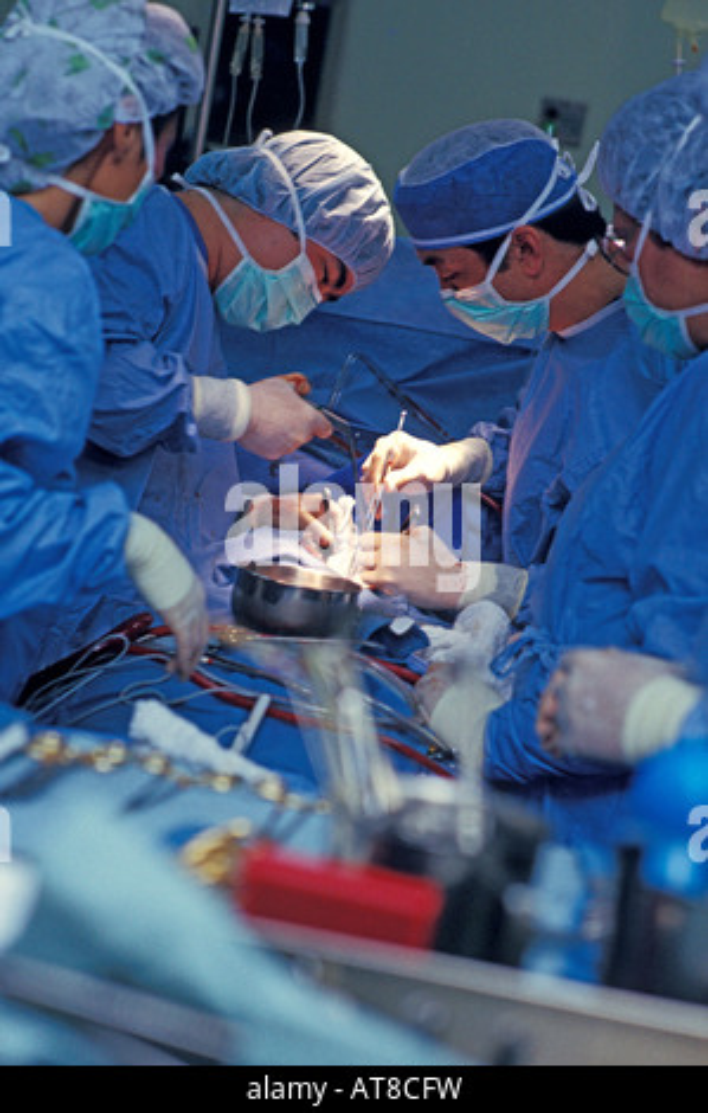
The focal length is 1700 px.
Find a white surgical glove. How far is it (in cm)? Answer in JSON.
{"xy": [436, 574], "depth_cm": 229.8}
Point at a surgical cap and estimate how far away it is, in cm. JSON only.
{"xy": [318, 190], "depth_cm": 227.3}
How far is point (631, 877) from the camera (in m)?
1.342
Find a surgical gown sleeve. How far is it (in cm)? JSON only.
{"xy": [143, 332], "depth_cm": 210.1}
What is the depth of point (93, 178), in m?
1.666
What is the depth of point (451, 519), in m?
2.513
